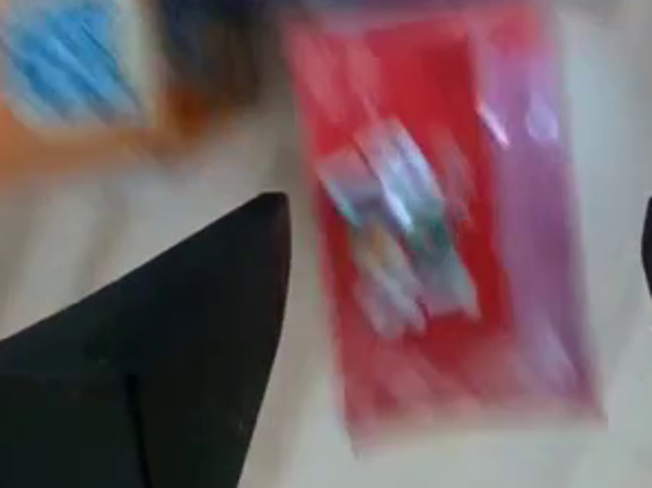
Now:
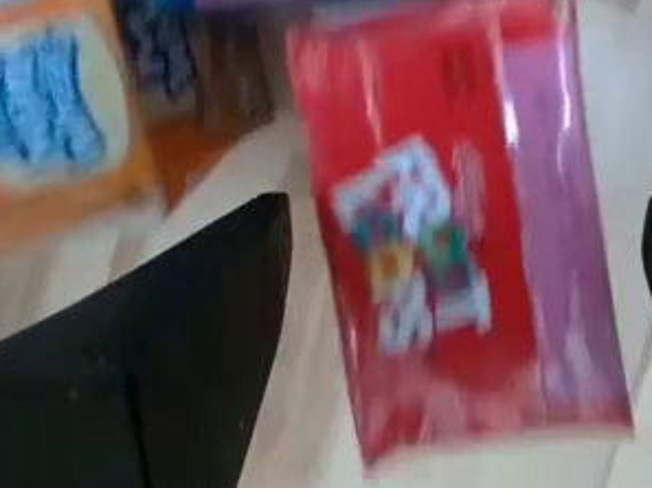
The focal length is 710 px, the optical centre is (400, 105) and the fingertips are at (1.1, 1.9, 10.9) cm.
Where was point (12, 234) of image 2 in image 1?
[38, 180]
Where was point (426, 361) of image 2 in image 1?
[411, 341]
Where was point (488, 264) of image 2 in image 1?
[472, 253]
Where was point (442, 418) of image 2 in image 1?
[424, 395]
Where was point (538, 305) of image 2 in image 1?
[518, 295]
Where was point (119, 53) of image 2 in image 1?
[152, 20]
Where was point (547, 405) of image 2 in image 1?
[524, 389]
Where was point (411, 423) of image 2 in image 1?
[394, 398]
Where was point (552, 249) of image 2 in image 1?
[531, 242]
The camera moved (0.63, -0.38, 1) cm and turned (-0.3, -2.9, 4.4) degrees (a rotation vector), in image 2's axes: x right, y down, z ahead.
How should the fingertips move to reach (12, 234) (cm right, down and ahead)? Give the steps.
Same point in image 1: (38, 180)
Lens distortion: small
Without the rotation = (38, 180) rotated by (0.3, 2.9, -4.4) degrees = (89, 200)
Disparity in x = 89 - 12 = 77 px
Pixels from centre = 89 - 400 = -311 px
Depth = (focal length * move right - pixels from centre * move ahead) / disparity = (710 * 0.63 - (-311) * 1) / 77 = (447.3 - (-311)) / 77 = 758.3 / 77 = 9.8 cm
Right of the camera = (x - centre x) * depth / focal length = (12 - 400) * 9.8 / 710 = -5.4 cm
Down from the camera = (y - centre y) * depth / focal length = (234 - 105) * 9.8 / 710 = 1.8 cm
Offset = (right, down, depth) - fingertips = (-5.4, 1.8, 9.8) - (1.1, 1.9, 10.9) = (-6.5, -0.1, -1.1) cm
Would closing now pinch that exact spot? no
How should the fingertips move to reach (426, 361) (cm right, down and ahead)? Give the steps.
Same point in image 1: (411, 341)
Lens distortion: small
Without the rotation = (411, 341) rotated by (0.3, 2.9, -4.4) degrees = (465, 335)
Disparity in x = 465 - 426 = 39 px
Pixels from centre = 465 - 400 = 65 px
Depth = (focal length * move right - pixels from centre * move ahead) / disparity = (710 * 0.63 - 65 * 1) / 39 = (447.3 - 65) / 39 = 382.3 / 39 = 9.8 cm
Right of the camera = (x - centre x) * depth / focal length = (426 - 400) * 9.8 / 710 = 0.4 cm
Down from the camera = (y - centre y) * depth / focal length = (361 - 105) * 9.8 / 710 = 3.5 cm
Offset = (right, down, depth) - fingertips = (0.4, 3.5, 9.8) - (1.1, 1.9, 10.9) = (-0.7, 1.6, -1.1) cm
Would closing now pinch that exact spot? maybe
